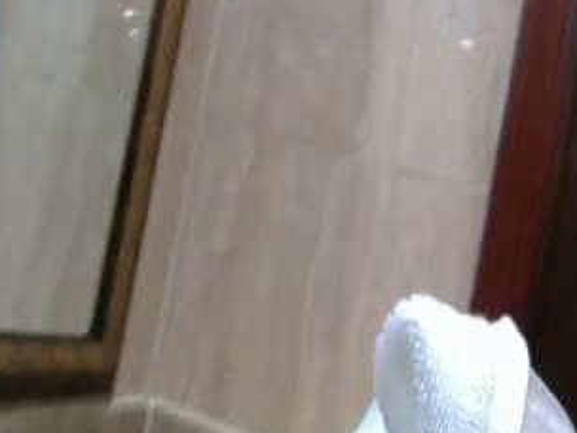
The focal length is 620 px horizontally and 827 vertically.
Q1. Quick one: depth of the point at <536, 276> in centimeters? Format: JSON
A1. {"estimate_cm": 66.1}

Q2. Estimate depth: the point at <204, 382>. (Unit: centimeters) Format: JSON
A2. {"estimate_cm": 81.4}

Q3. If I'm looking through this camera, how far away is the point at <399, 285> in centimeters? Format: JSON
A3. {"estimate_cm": 72.4}

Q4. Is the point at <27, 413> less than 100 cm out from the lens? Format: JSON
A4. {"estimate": true}

